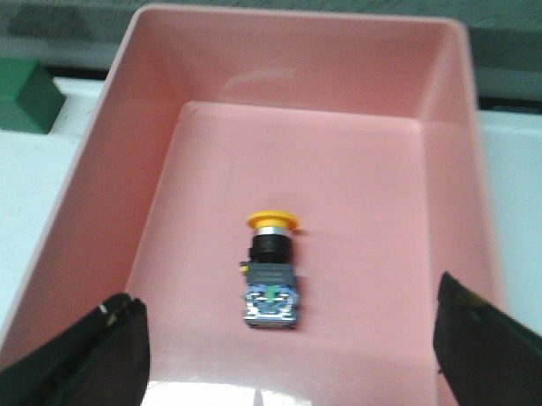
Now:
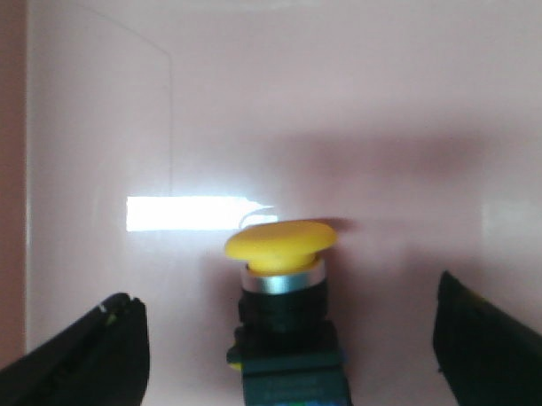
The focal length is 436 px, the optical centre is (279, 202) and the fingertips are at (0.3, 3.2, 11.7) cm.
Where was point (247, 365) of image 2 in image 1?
[250, 265]
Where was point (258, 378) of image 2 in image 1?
[254, 270]
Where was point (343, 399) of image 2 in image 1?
[293, 287]
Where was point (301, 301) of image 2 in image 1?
[279, 241]
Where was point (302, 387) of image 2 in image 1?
[274, 277]
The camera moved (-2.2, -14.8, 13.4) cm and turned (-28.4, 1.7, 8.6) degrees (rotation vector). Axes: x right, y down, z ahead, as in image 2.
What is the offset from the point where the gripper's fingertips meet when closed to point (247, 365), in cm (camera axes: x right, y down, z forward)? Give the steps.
Same point in image 1: (250, 265)
Lens distortion: small
With the camera's turn undone = (250, 265) rotated by (28.4, -1.7, -8.6) degrees = (228, 48)
Parallax in y = 48 - 365 = -317 px
Pixels from centre = 48 - 202 = -154 px
Depth = (focal length × move down - pixels from centre × move ahead) / parallax = (436 × (-14.8) - (-154) × 13.4) / (-317) = (-6452.8 - (-2063.6)) / (-317) = -4389.2 / (-317) = 13.8 cm
Right of the camera = (x - centre x) × depth / focal length = (247 - 279) × 13.8 / 436 = -1.0 cm
Down from the camera = (y - centre y) × depth / focal length = (365 - 202) × 13.8 / 436 = 5.2 cm
Offset = (right, down, depth) - fingertips = (-1.0, 5.2, 13.8) - (0.3, 3.2, 11.7) = (-1.3, 2.0, 2.1) cm
Between the fingers? no
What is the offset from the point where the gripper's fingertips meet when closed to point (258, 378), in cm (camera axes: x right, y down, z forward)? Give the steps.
Same point in image 1: (254, 270)
Lens distortion: small
With the camera's turn undone = (254, 270) rotated by (28.4, -1.7, -8.6) degrees = (233, 52)
Parallax in y = 52 - 378 = -326 px
Pixels from centre = 52 - 202 = -150 px
Depth = (focal length × move down - pixels from centre × move ahead) / parallax = (436 × (-14.8) - (-150) × 13.4) / (-326) = (-6452.8 - (-2010)) / (-326) = -4442.8 / (-326) = 13.6 cm
Right of the camera = (x - centre x) × depth / focal length = (258 - 279) × 13.6 / 436 = -0.7 cm
Down from the camera = (y - centre y) × depth / focal length = (378 - 202) × 13.6 / 436 = 5.5 cm
Offset = (right, down, depth) - fingertips = (-0.7, 5.5, 13.6) - (0.3, 3.2, 11.7) = (-1.0, 2.3, 1.9) cm
Between the fingers? no
